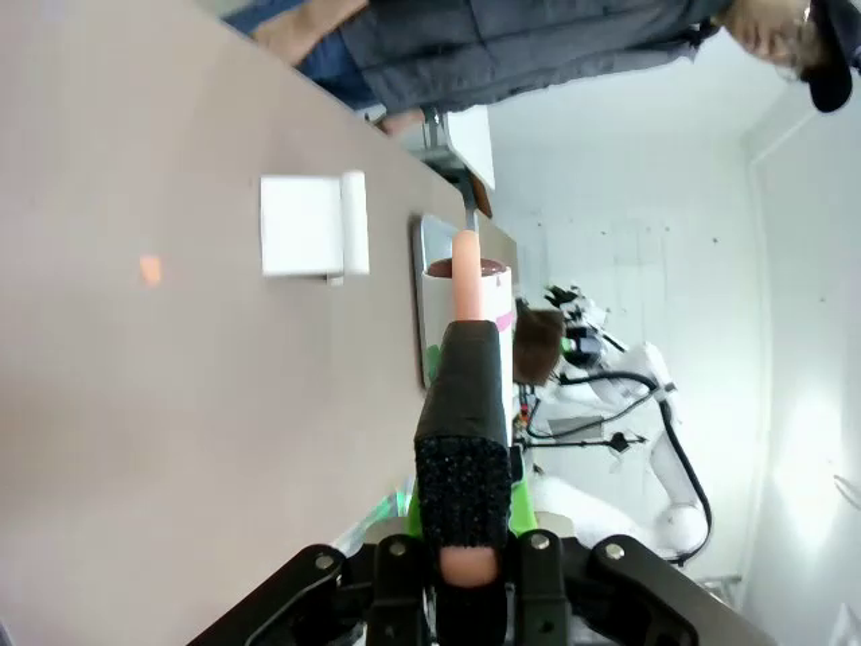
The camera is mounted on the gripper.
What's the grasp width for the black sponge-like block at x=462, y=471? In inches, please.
0.8 inches.
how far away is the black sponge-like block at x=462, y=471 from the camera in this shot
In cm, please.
10.6 centimeters.
